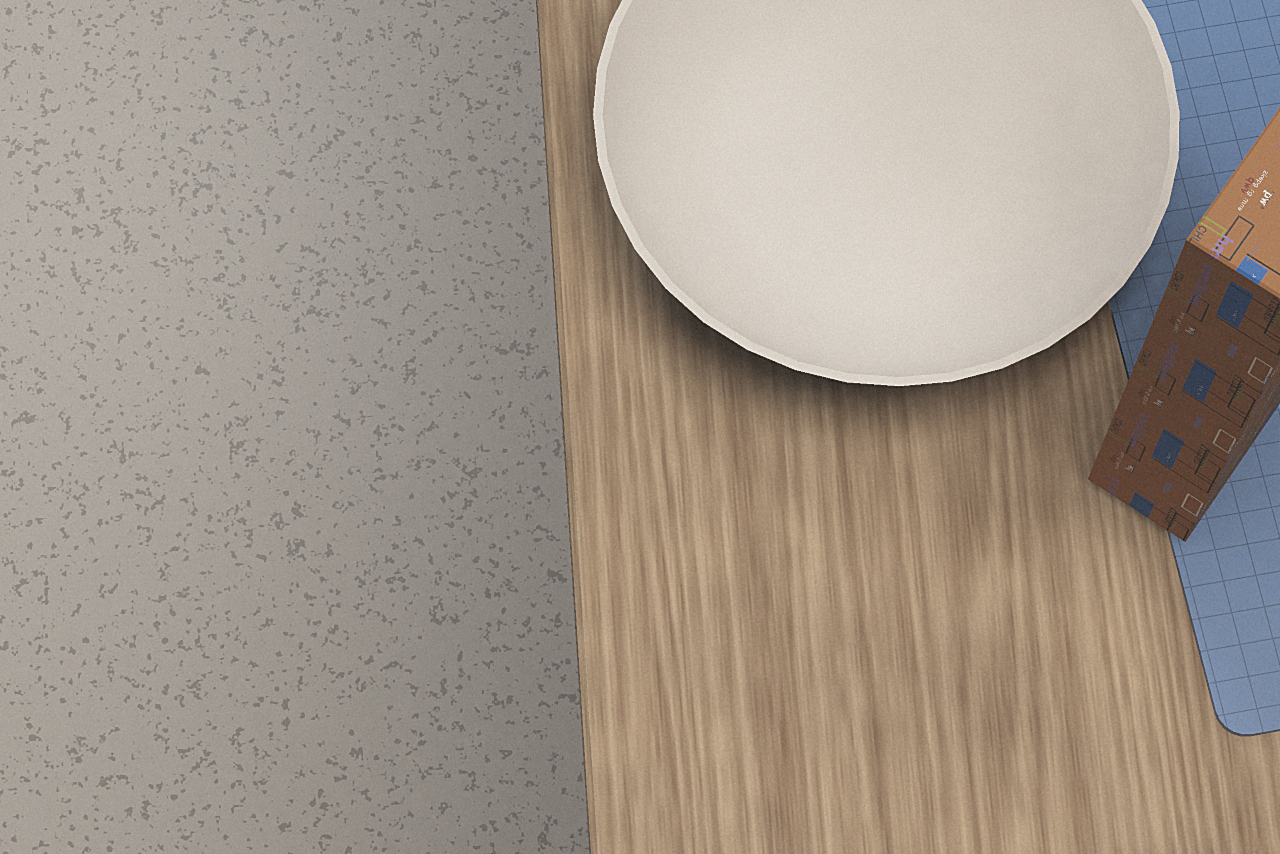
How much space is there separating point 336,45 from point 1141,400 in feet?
3.056

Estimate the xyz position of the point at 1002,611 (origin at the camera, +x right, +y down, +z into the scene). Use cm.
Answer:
(11.4, 5.8, 108.7)

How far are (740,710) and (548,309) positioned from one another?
0.773m

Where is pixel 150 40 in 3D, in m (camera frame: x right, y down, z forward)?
(-0.266, -0.210, 1.880)

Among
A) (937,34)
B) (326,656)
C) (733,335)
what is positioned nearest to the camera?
(733,335)

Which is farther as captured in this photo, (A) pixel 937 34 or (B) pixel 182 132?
(B) pixel 182 132

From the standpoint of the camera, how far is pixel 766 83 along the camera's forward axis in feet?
3.754

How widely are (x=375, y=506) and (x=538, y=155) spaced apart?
0.217 metres

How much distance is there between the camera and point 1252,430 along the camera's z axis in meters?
1.053

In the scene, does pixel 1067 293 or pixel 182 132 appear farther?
pixel 182 132

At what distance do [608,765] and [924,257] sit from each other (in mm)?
197

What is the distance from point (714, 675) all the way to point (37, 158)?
877mm

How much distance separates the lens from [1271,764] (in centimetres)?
107.1

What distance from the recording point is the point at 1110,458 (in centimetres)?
107.6

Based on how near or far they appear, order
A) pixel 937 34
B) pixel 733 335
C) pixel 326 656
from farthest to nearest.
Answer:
pixel 326 656 → pixel 937 34 → pixel 733 335

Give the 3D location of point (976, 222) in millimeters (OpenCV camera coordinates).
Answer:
(110, -67, 1128)

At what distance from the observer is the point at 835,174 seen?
1133mm

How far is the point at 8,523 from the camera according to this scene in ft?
5.836

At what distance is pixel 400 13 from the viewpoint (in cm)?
188.9

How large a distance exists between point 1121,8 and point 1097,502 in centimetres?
16.2

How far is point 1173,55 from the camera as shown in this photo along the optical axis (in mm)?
1156

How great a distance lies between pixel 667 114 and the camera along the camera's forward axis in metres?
1.127

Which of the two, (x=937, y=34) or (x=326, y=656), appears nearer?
(x=937, y=34)
